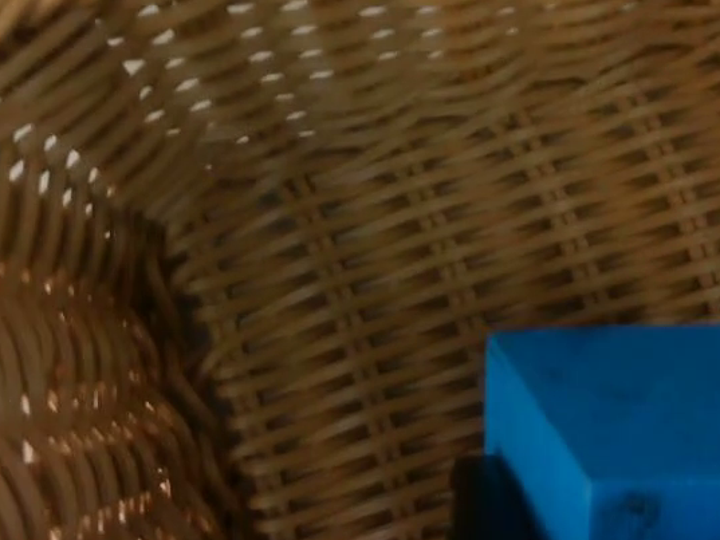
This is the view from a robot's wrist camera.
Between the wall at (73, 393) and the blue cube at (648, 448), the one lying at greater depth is the wall.
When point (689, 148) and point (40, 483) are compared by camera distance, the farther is point (689, 148).
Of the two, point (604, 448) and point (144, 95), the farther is point (144, 95).
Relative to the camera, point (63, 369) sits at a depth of 13.4 cm.
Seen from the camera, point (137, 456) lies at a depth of 14.3 cm.
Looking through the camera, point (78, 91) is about 13.6 cm away.
